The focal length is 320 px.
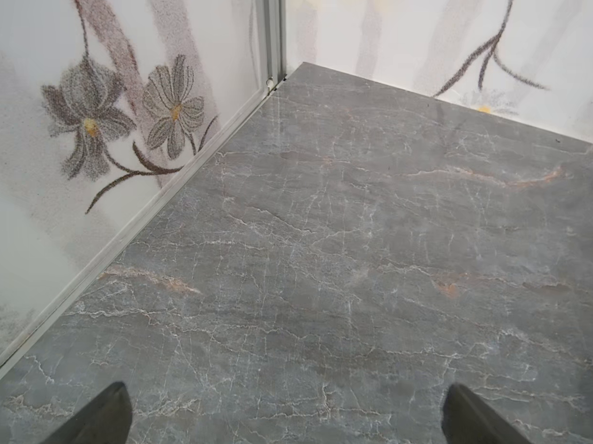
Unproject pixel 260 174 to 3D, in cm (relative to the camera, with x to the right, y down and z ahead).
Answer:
(-4.1, -5.1, 36.3)

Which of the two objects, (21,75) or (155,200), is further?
(155,200)

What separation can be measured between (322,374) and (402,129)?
0.300m

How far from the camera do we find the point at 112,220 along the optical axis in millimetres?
321

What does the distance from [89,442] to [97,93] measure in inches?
10.99

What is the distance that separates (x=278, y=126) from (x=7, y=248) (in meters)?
0.298

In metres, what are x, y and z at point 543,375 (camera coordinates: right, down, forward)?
(0.184, 0.108, 0.249)

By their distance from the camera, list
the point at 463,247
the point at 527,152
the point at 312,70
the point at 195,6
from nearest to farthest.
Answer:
the point at 463,247 < the point at 195,6 < the point at 527,152 < the point at 312,70

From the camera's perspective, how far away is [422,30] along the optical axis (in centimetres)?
41.6

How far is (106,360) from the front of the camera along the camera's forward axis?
24.3 centimetres

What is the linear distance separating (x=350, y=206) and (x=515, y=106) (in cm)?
26.9

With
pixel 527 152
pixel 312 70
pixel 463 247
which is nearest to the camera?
pixel 463 247

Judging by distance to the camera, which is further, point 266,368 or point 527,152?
point 527,152

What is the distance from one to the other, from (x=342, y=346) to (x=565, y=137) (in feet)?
1.271

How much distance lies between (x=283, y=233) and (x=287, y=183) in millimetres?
64

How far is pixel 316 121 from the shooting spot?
422 mm

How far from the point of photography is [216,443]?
0.712 ft

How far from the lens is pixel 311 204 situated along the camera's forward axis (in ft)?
1.116

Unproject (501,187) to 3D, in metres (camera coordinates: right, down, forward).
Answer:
(0.222, -0.035, 0.360)

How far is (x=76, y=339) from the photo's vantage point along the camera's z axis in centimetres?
25.2

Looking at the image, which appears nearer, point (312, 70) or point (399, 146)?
point (399, 146)

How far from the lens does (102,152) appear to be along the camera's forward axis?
29.3 centimetres

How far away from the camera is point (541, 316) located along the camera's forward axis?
0.907 ft
